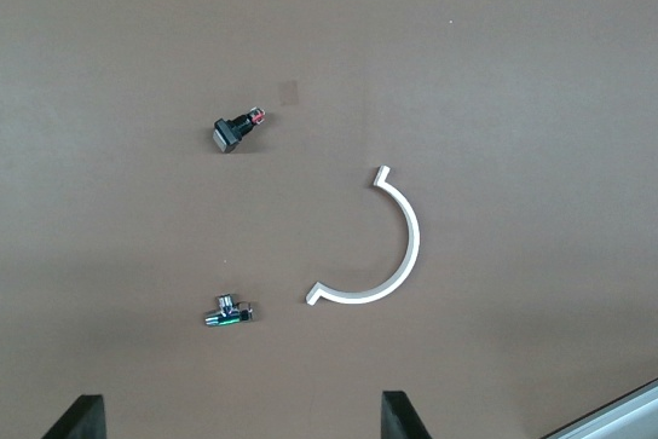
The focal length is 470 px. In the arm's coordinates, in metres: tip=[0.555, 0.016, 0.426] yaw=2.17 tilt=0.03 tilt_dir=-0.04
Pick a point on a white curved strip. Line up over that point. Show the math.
White curved strip: at (321, 290)
Spot straight below the gripper: (273, 237)
Gap right in the image ~ 0.059 m
Gap up in the image ~ -0.067 m
Image right, in the arm's axes = (cos(yaw), sin(yaw)) = (cos(2.17), sin(2.17)) = (-0.564, 0.826)
Image up, in the arm's axes = (-sin(yaw), cos(yaw)) = (-0.826, -0.564)
Move = gap right * image right + gap up * image up = 0.059 * (-0.564, 0.826) + (-0.067) * (-0.826, -0.564) = (0.022, 0.087) m
Target = tip + move = (0.555, 0.016) + (0.022, 0.087) = (0.577, 0.103) m
Distance to move = sqrt(0.022**2 + 0.087**2) = 0.090 m
Already lined up (within 0.02 m)? 0.090 >= 0.02, so no
